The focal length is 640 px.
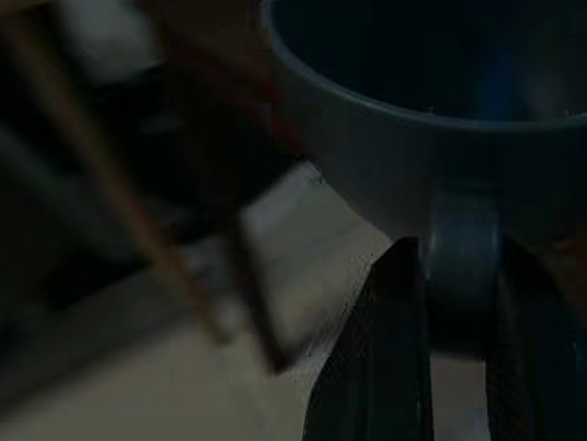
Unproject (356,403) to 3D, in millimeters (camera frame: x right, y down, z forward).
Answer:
(7, 20, 72)

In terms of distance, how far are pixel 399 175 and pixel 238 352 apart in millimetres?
1133

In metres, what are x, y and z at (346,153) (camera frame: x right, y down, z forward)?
(0.010, -0.012, 0.113)

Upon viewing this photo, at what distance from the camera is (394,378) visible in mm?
73

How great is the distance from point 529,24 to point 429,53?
2.8 centimetres

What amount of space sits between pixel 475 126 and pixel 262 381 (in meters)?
1.090

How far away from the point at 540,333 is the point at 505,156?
0.099 feet

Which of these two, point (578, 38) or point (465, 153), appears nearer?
point (465, 153)

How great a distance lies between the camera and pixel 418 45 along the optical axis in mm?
169

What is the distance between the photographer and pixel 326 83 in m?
0.104

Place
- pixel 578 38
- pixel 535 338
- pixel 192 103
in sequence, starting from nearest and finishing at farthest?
pixel 535 338
pixel 578 38
pixel 192 103

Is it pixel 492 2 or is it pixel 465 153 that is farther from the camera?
pixel 492 2

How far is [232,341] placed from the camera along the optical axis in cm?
123.5

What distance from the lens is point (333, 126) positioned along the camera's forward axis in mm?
110

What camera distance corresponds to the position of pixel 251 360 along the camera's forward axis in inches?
46.62

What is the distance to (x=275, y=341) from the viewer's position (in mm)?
1110

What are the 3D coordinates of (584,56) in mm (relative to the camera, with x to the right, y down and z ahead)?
(75, -42, 156)

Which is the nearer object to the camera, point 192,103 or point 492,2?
point 492,2

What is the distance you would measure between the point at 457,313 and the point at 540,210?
28mm

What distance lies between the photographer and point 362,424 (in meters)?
0.069

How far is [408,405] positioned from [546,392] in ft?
0.051

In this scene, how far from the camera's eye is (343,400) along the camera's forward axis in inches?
2.89

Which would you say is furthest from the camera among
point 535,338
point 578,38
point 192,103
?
point 192,103
